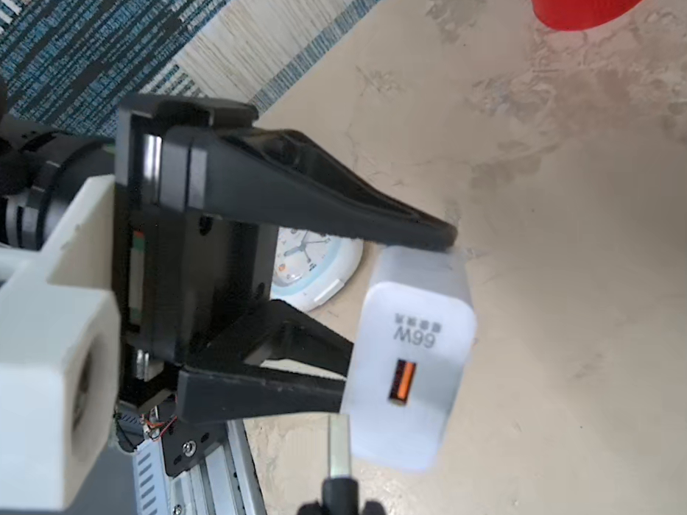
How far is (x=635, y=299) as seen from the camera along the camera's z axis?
324mm

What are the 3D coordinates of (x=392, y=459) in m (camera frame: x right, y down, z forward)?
(0.014, 0.053, 0.140)

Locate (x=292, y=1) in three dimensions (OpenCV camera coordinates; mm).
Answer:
(-67, -315, 654)

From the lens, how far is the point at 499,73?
1.540 feet

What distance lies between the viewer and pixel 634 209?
1.143 feet

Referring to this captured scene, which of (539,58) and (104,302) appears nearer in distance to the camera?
(104,302)

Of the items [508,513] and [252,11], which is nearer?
[508,513]

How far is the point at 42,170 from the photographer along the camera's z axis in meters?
0.186

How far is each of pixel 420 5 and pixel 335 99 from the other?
5.55 inches

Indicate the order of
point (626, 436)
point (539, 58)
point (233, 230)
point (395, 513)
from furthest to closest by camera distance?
1. point (539, 58)
2. point (395, 513)
3. point (626, 436)
4. point (233, 230)

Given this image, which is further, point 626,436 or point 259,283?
point 626,436

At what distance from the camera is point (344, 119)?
22.31 inches

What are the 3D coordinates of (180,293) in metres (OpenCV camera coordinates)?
(-0.051, 0.011, 0.157)

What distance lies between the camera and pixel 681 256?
12.58 inches

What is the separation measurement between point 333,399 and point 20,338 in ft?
0.321

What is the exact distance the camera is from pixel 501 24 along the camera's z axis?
496 mm

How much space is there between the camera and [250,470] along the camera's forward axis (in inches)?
17.25

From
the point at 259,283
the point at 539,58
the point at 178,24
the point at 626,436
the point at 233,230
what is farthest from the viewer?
the point at 178,24

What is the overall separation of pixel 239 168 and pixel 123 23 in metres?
0.566

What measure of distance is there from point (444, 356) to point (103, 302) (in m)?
0.081

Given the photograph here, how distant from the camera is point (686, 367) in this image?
0.293 meters

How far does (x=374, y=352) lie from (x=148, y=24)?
2.018 ft

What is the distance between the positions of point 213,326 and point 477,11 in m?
0.475
